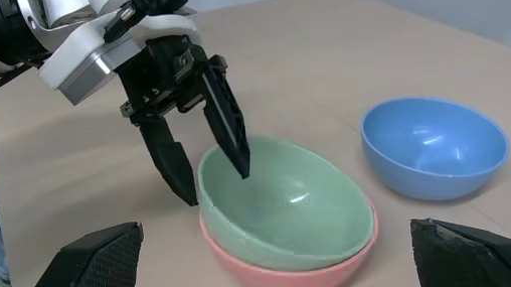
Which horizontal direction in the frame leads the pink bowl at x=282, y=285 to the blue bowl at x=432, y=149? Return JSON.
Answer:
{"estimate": "right"}
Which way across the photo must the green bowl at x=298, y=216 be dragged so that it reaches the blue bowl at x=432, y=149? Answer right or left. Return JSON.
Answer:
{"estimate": "right"}
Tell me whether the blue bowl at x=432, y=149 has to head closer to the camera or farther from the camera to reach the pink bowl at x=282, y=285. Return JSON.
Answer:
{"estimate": "closer"}
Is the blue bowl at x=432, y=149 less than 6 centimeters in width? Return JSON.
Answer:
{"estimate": false}
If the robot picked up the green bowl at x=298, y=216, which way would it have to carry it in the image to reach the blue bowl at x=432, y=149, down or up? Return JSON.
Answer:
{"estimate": "up"}
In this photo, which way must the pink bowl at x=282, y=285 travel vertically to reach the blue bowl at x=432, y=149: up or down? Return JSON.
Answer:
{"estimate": "up"}
